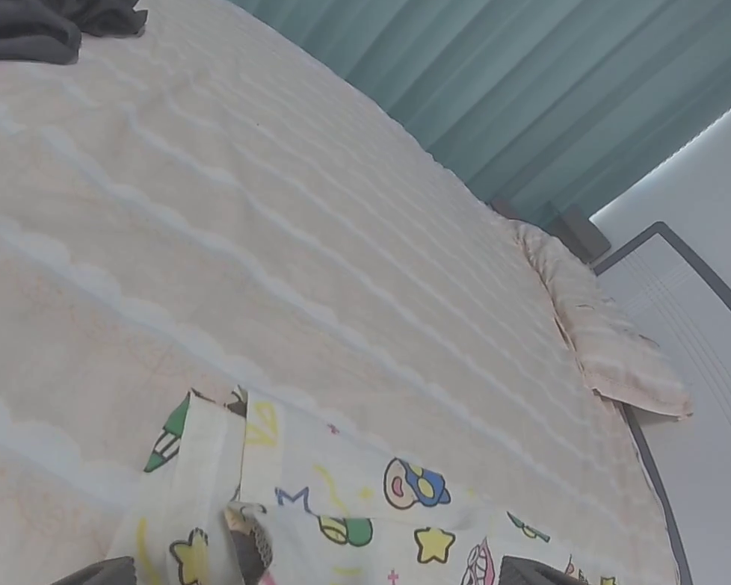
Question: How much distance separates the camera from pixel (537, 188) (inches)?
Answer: Estimated at 63.0 in.

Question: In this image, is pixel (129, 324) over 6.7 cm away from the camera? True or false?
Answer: True.

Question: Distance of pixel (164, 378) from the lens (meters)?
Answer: About 0.147 m from the camera.

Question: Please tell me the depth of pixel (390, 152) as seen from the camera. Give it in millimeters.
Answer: It's 771 mm away.

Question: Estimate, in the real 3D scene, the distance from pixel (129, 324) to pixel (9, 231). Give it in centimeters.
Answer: Best guess: 7.6 cm.

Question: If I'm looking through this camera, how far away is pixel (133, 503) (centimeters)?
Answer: Roughly 10.5 cm from the viewpoint.

